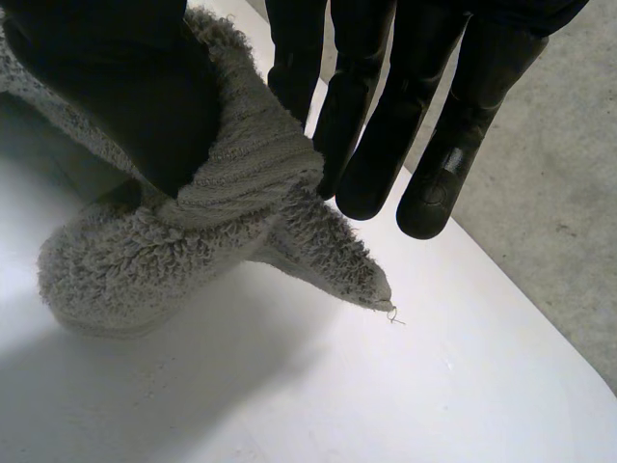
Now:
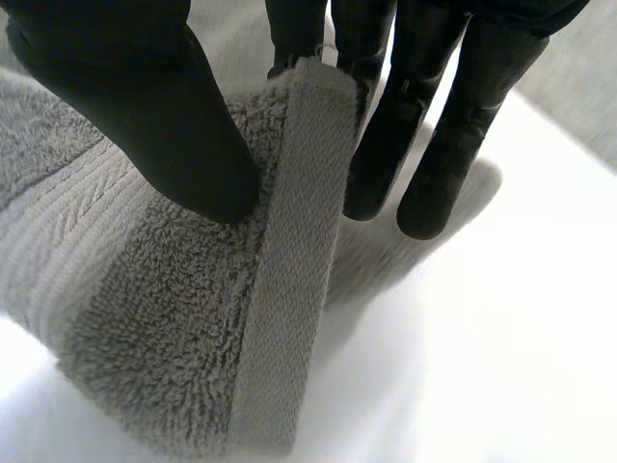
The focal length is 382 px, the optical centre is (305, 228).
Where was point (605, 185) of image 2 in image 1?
[512, 296]
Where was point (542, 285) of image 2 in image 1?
[473, 377]
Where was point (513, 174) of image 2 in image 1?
[448, 279]
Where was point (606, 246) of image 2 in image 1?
[516, 347]
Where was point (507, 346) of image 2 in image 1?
[451, 429]
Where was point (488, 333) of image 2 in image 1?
[436, 415]
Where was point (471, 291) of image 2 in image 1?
[423, 377]
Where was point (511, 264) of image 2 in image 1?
[450, 356]
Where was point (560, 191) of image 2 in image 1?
[482, 297]
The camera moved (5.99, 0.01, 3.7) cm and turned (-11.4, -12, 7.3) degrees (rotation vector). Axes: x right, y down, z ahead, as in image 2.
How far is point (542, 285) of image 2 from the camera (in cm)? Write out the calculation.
Same point in image 1: (473, 377)
Lens distortion: small
Corrected for the turn = (473, 377) rotated by (11.4, 12, -7.3) degrees = (582, 279)
Disparity in x = 582 - 542 = 40 px
Pixels from centre = 582 - 305 = 277 px
Depth = (focal length * move right - pixels from centre * move ahead) / disparity = (382 * 5.99 - 277 * 3.7) / 40 = (2288.18 - 1024.9) / 40 = 1263.28 / 40 = 31.6 cm
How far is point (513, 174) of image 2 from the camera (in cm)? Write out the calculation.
Same point in image 1: (448, 279)
Lens distortion: small
Corrected for the turn = (448, 279) rotated by (11.4, 12, -7.3) degrees = (549, 178)
Disparity in x = 549 - 513 = 36 px
Pixels from centre = 549 - 305 = 244 px
Depth = (focal length * move right - pixels from centre * move ahead) / disparity = (382 * 5.99 - 244 * 3.7) / 36 = (2288.18 - 902.8) / 36 = 1385.38 / 36 = 38.5 cm
